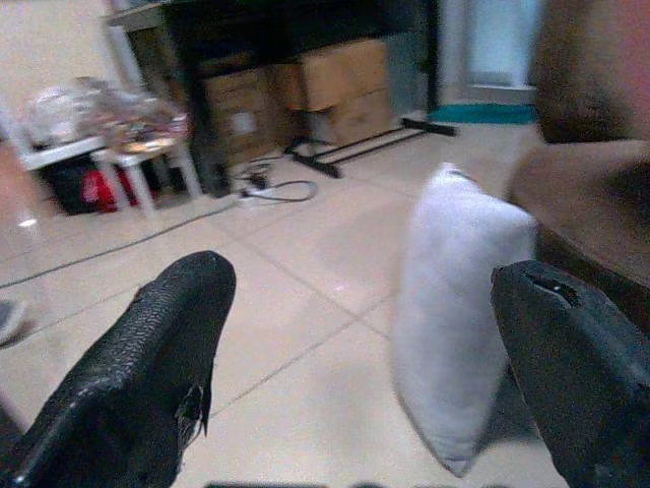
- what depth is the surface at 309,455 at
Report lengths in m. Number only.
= 0.669
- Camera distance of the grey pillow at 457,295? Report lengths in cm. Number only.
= 51.9
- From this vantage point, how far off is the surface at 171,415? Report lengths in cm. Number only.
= 6.8
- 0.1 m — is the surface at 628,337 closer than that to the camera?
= yes
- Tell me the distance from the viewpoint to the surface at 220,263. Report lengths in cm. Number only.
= 9.7
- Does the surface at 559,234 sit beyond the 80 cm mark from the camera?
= no
